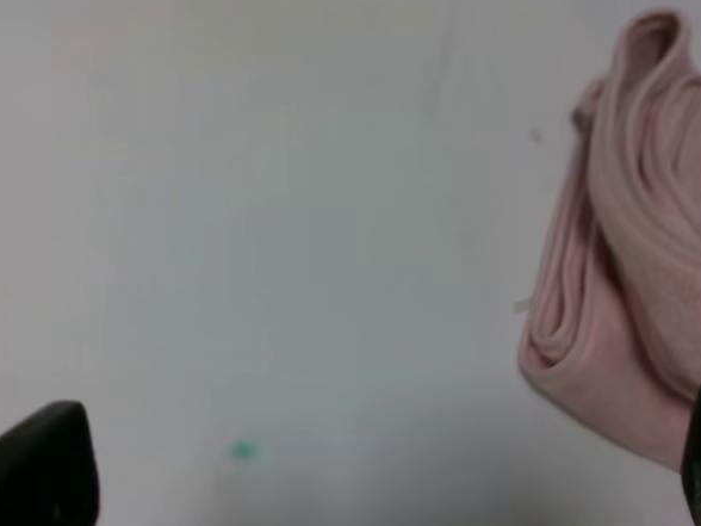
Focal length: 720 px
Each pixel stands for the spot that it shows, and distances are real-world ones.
spatial distance the point at (570, 195) to the point at (147, 57)	8 inches
the point at (570, 195) depth beyond the point at (358, 295)	2 inches
nearest to cam (the point at (349, 122)|the point at (85, 167))	the point at (85, 167)
